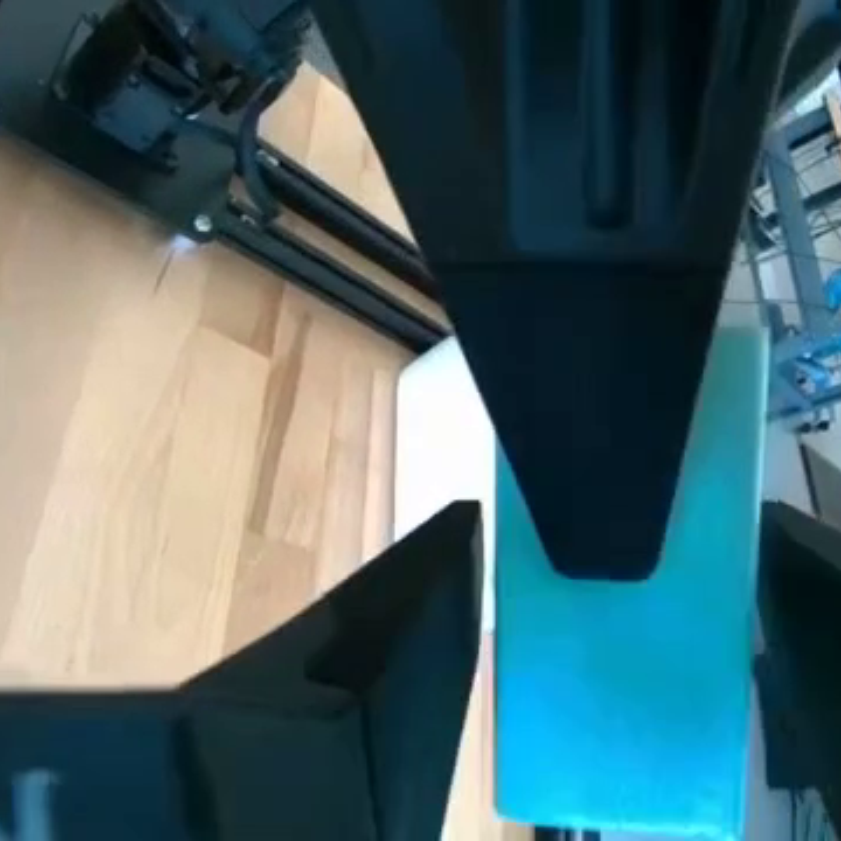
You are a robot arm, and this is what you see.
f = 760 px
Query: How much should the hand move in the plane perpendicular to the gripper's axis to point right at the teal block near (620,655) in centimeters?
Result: 0.0 cm to the right and 0.6 cm down.
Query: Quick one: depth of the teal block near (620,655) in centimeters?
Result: The teal block near (620,655) sits about 9.6 cm away.
